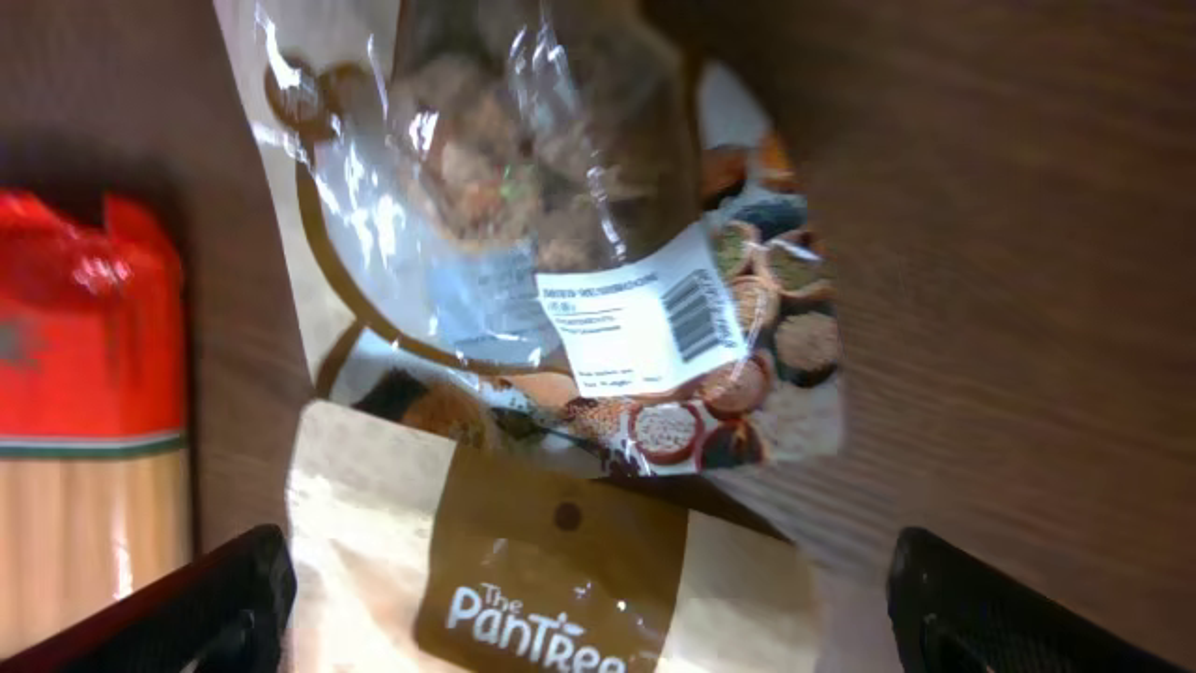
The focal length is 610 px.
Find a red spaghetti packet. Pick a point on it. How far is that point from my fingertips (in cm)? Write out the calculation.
Where the fingertips would meet: pixel (591, 558), depth ~ 9.5 cm
Red spaghetti packet: pixel (94, 367), depth ~ 16.0 cm
Ahead = object depth - fingertip depth = 16.0 - 9.5 = 6.5 cm
Right of the fingertips ~ -13.3 cm
Down from the fingertips ~ -2.6 cm
Total distance = sqrt(ahead**2 + right**2 + down**2) = sqrt(6.5**2 + (-13.3)**2 + (-2.6)**2) = 15.0 cm
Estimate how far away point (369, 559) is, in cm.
17.5
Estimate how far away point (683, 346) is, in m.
0.155
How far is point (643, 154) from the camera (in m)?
0.136
